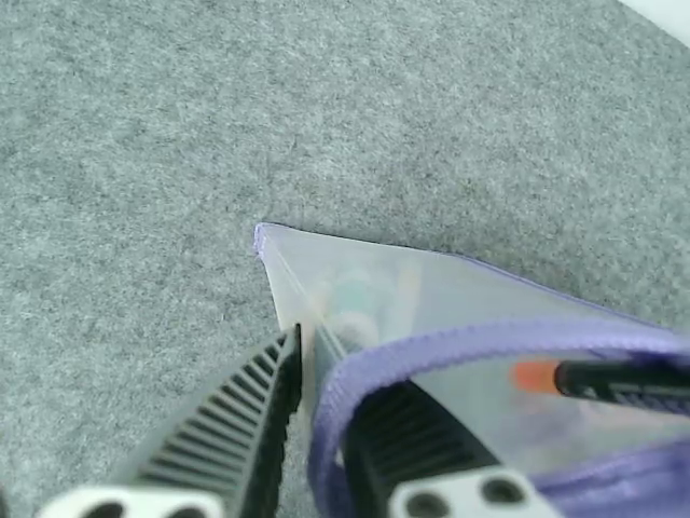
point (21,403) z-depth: 24.5 cm
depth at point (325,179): 30.6 cm
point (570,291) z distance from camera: 33.4 cm
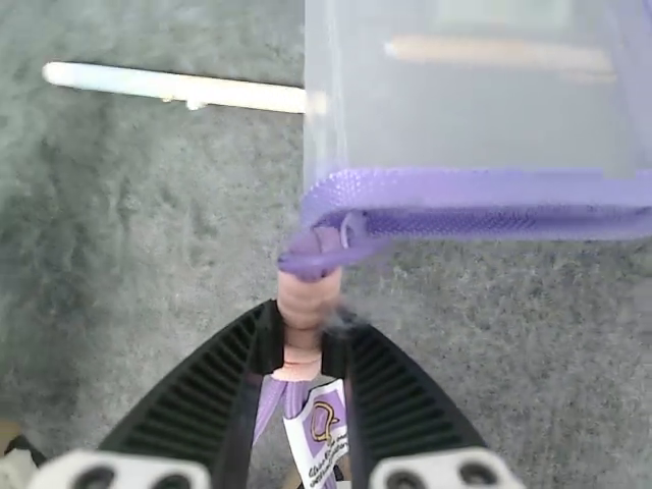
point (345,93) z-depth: 23.2 cm
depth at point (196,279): 24.9 cm
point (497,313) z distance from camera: 24.2 cm
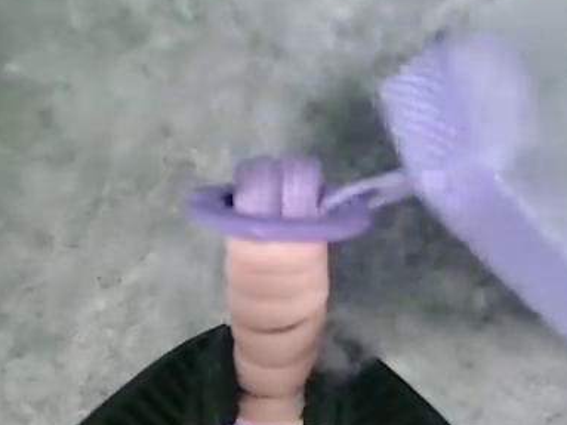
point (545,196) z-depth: 11.5 cm
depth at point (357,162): 11.3 cm
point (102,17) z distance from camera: 10.3 cm
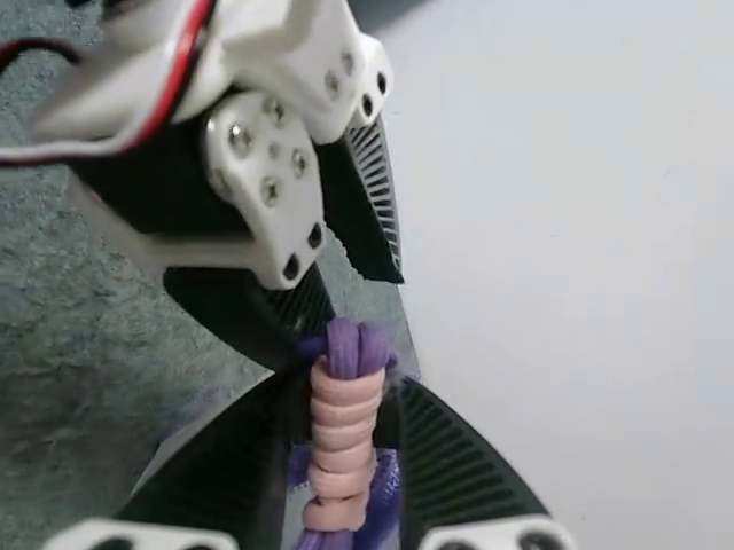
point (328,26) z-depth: 9.4 cm
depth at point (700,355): 44.1 cm
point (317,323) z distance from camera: 13.8 cm
